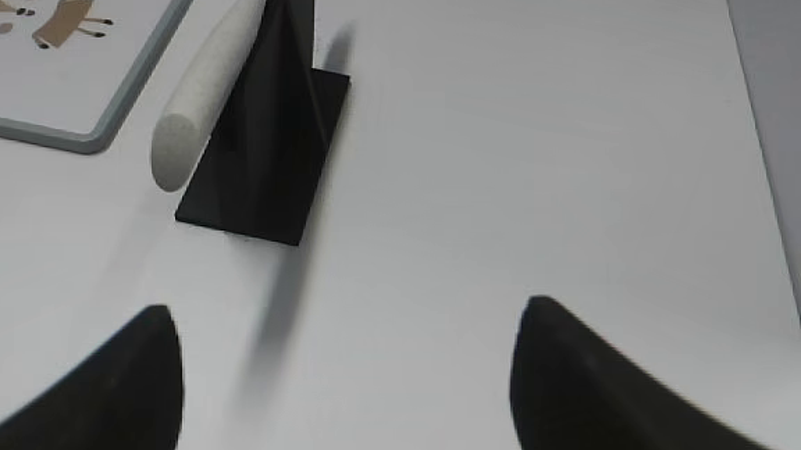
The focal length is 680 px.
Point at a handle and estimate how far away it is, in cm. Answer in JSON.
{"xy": [184, 128], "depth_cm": 26.5}
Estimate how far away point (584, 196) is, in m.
0.453
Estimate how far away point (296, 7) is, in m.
0.396
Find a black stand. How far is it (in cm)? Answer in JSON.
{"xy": [255, 181], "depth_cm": 38.6}
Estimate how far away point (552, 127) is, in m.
0.491
